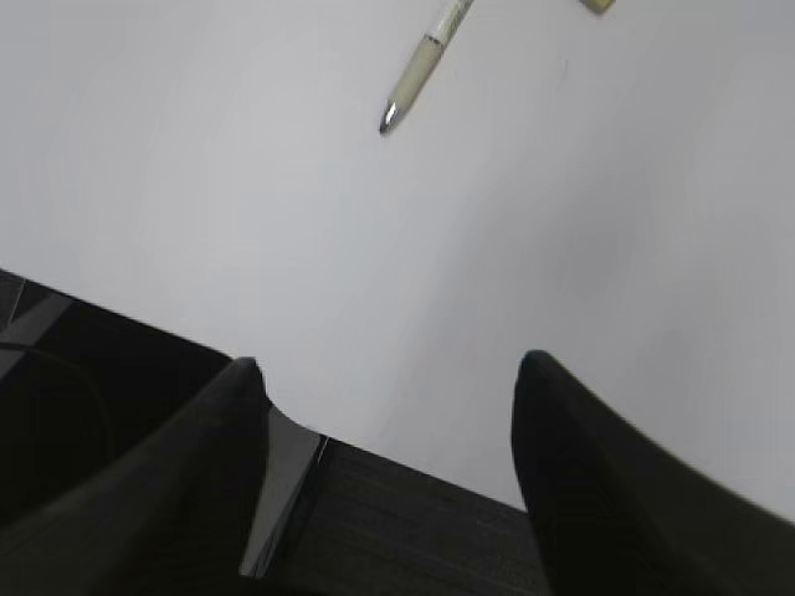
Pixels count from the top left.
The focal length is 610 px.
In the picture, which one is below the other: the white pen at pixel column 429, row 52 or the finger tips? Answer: the finger tips
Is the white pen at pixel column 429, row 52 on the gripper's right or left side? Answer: right
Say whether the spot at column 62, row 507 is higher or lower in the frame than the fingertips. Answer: lower
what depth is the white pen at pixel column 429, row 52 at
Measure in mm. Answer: about 304 millimeters
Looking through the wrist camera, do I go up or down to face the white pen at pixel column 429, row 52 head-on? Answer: up
